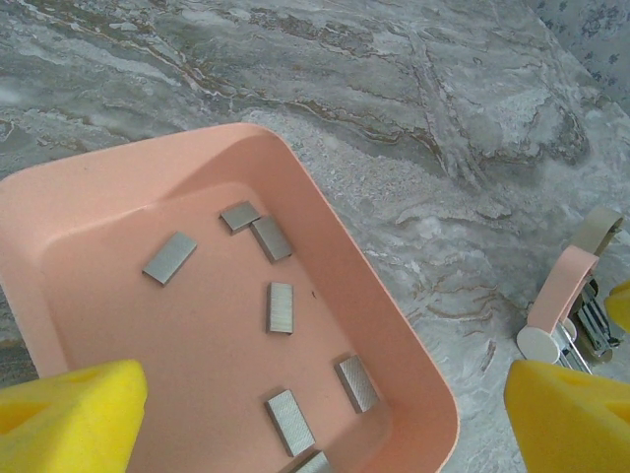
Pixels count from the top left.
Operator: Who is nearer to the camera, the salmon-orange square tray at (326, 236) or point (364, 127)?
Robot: The salmon-orange square tray at (326, 236).
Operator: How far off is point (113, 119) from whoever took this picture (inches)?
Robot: Approximately 8.7 in.
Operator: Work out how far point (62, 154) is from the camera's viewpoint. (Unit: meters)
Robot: Approximately 0.199 m.
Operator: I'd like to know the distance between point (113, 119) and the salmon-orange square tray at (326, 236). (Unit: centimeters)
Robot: Approximately 14.1 cm.
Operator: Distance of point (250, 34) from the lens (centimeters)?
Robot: Approximately 30.1 cm.
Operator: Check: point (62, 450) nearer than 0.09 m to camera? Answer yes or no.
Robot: Yes.
